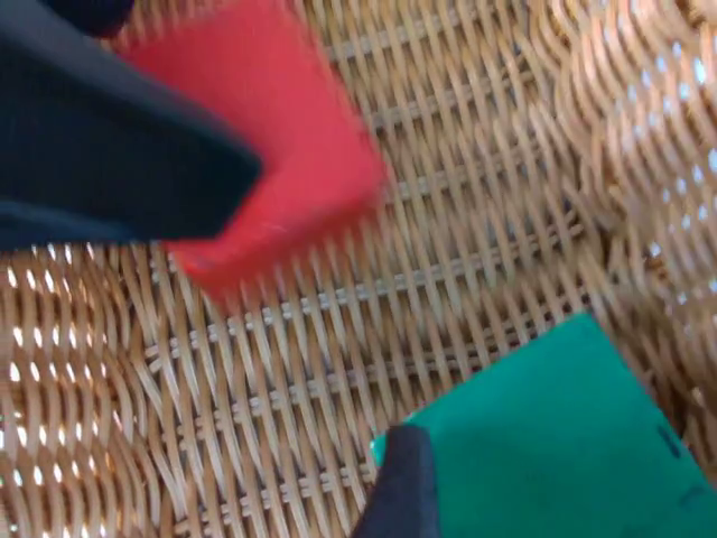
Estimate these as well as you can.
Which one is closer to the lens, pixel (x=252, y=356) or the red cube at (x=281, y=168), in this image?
The red cube at (x=281, y=168)

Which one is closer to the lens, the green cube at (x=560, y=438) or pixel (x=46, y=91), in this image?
Pixel (x=46, y=91)

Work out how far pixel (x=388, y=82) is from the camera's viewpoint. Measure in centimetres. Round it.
20 centimetres

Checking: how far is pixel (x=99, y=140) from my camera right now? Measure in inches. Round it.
4 inches

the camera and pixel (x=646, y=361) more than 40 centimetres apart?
Nope

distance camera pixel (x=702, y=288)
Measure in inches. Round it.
6 inches

